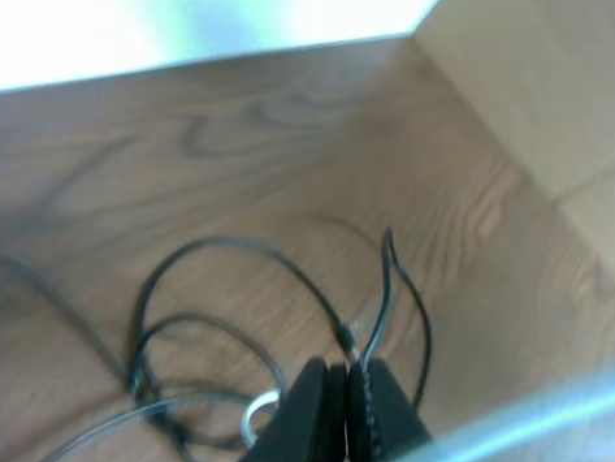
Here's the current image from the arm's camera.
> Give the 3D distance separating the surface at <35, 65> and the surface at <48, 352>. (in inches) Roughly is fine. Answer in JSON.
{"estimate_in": 8}
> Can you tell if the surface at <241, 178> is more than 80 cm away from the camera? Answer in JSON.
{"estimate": false}
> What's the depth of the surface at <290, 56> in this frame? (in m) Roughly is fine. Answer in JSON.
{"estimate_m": 0.55}
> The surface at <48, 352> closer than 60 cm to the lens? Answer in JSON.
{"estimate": true}
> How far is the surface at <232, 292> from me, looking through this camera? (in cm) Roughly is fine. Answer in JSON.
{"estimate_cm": 34}
